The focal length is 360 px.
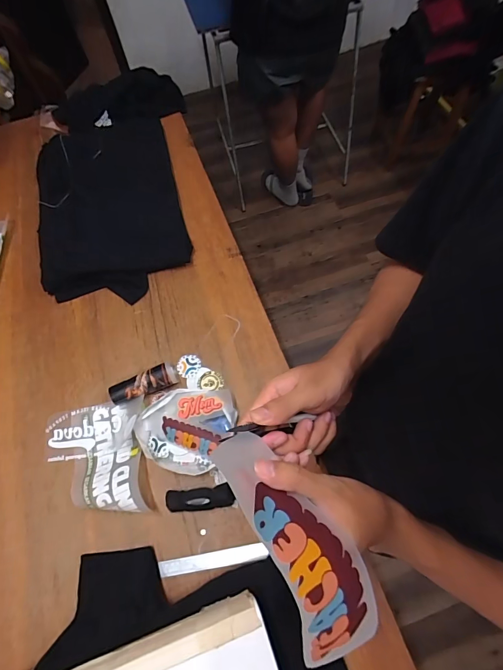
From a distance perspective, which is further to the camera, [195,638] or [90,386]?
[90,386]

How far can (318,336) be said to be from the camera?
169.0 cm

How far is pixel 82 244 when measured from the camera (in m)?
0.864

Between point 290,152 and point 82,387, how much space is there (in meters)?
1.462

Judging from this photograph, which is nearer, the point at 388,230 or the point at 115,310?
the point at 388,230

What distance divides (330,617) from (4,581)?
0.728 metres

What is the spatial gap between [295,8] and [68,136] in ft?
2.628

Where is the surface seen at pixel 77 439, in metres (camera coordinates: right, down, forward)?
(-0.372, 0.225, 0.765)

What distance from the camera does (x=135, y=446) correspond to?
0.745 m

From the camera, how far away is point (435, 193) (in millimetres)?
354

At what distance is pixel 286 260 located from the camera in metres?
1.865

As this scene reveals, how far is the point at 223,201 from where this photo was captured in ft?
6.635

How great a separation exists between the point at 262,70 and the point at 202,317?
0.999m

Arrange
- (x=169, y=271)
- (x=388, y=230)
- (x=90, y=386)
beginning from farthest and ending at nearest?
(x=169, y=271)
(x=90, y=386)
(x=388, y=230)

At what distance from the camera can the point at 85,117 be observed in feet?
3.694

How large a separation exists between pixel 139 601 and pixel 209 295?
634 millimetres

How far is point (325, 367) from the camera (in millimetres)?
336

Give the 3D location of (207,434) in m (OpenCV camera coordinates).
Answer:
(-0.087, 0.197, 0.711)

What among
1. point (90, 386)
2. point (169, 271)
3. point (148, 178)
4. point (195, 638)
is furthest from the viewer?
point (148, 178)

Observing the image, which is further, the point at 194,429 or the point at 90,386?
the point at 90,386

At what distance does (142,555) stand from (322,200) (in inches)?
75.57

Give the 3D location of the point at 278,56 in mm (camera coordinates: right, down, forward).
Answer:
(95, -980, 1255)

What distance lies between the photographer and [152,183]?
1010mm
